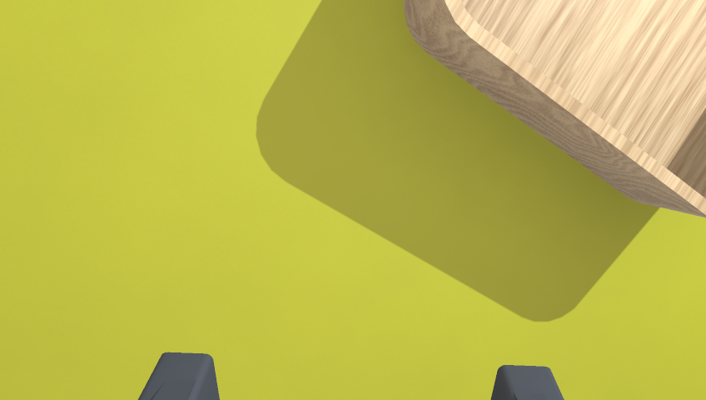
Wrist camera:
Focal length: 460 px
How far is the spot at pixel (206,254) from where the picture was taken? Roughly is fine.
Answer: 0.14 metres
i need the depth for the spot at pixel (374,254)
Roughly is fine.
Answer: 0.15 metres
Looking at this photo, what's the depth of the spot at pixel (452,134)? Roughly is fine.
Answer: 0.15 metres
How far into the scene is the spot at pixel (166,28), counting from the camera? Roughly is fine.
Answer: 0.12 metres
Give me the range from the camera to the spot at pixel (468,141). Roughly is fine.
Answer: 0.15 metres
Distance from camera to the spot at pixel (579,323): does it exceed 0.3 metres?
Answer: No
